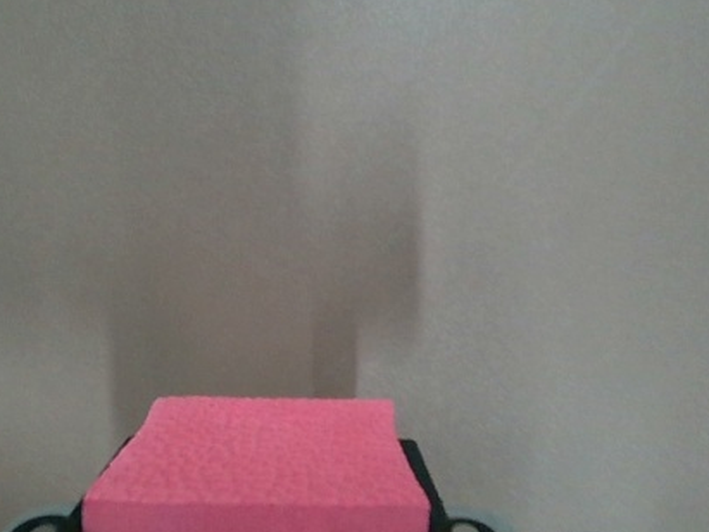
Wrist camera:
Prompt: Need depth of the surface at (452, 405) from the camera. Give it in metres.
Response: 0.205

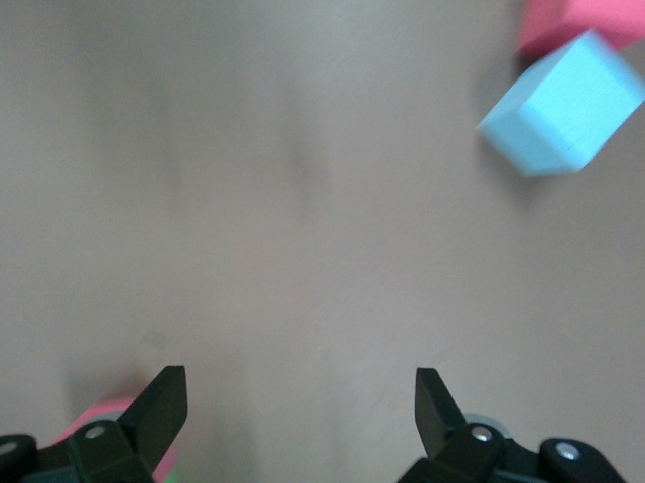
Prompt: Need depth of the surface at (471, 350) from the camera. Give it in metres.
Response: 0.326

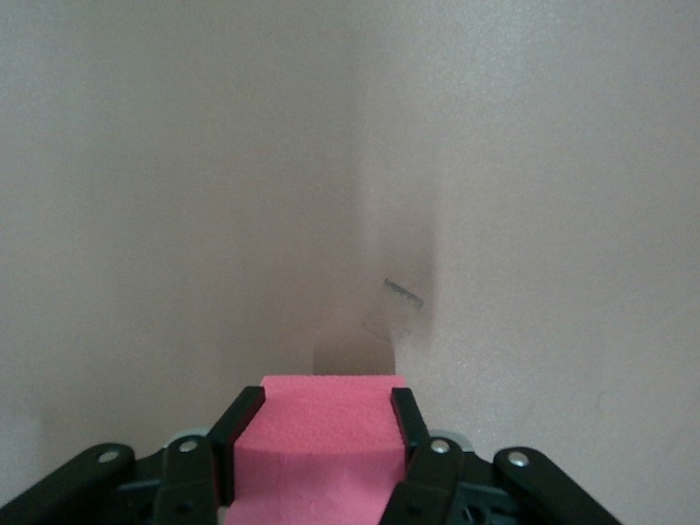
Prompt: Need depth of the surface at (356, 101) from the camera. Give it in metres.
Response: 0.183

